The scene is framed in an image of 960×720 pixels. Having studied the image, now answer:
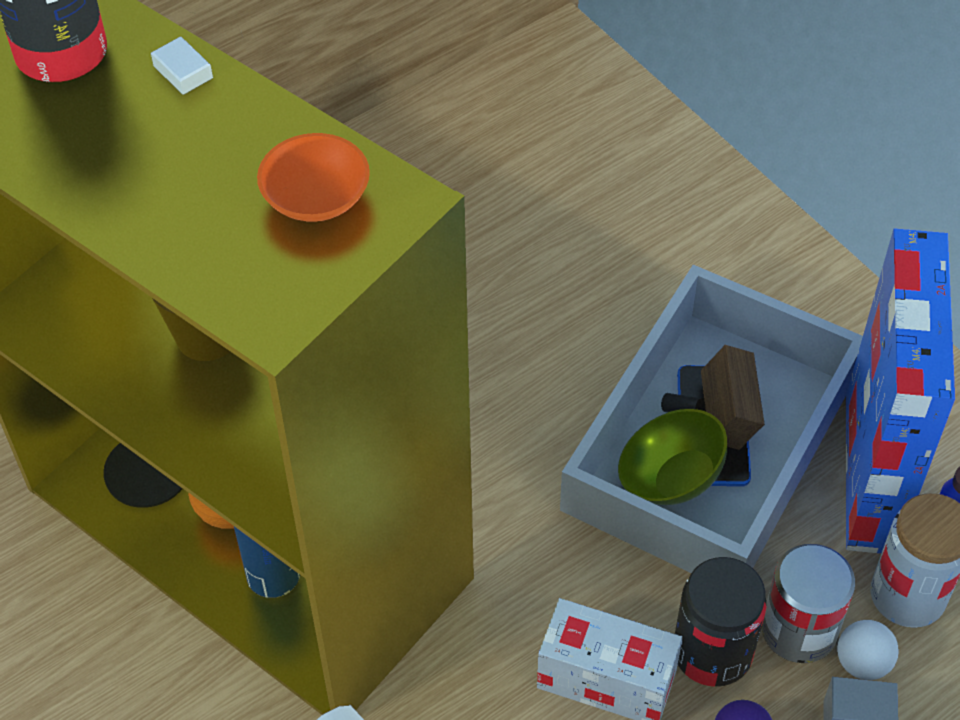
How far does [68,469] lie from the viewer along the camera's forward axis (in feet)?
5.961

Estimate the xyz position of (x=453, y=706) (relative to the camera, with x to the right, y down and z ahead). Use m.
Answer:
(-0.025, 0.330, 1.667)

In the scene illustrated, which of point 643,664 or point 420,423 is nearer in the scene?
point 420,423

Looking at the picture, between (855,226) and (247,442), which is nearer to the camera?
(247,442)

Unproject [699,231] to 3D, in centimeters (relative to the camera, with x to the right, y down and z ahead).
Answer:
(25.1, -14.7, 200.5)

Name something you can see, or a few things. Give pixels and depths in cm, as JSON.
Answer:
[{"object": "bowl", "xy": [313, 176], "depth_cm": 128.1}]

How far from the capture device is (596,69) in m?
2.157

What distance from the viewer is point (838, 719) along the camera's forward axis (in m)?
1.600

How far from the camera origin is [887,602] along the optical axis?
5.549 ft

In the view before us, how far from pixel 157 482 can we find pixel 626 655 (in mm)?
524

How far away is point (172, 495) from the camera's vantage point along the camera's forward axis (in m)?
1.793

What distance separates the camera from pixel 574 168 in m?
2.063

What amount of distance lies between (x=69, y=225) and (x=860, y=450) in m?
0.835

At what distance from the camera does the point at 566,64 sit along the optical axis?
85.13 inches

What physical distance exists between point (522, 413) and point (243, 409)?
1.408 ft

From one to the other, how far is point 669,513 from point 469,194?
1.706ft

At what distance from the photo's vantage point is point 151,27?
1379mm
